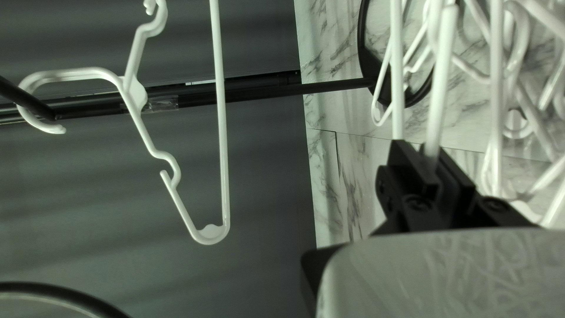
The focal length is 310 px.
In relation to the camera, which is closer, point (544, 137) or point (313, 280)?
point (313, 280)

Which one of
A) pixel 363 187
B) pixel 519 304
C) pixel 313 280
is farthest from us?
pixel 363 187

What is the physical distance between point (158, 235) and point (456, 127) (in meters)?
0.68

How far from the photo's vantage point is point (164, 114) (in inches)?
28.97

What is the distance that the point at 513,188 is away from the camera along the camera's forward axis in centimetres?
23.5

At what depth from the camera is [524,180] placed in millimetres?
228

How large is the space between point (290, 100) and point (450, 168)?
68.6cm

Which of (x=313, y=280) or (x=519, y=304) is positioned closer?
(x=519, y=304)

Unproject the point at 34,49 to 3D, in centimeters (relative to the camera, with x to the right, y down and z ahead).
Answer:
(-51.9, -24.8, 67.5)

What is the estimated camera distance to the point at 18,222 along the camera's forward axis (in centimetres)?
70.5

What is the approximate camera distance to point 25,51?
67.1 cm

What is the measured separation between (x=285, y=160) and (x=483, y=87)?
0.58 m

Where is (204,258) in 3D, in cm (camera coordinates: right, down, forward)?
(-19.0, 22.2, 79.1)

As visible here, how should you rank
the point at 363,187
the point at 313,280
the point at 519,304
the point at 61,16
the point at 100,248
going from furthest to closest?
1. the point at 100,248
2. the point at 61,16
3. the point at 363,187
4. the point at 313,280
5. the point at 519,304

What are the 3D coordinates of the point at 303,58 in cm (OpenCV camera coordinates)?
(4.2, -21.5, 63.7)

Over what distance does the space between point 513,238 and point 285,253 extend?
2.555 feet

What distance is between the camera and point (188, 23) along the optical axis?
71.0cm

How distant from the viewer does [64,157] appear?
705mm

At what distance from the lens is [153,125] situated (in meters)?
0.73

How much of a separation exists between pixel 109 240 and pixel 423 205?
31.02 inches

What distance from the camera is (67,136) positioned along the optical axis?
70.1 cm

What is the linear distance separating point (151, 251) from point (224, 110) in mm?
583

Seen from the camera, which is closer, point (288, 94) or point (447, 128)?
point (447, 128)
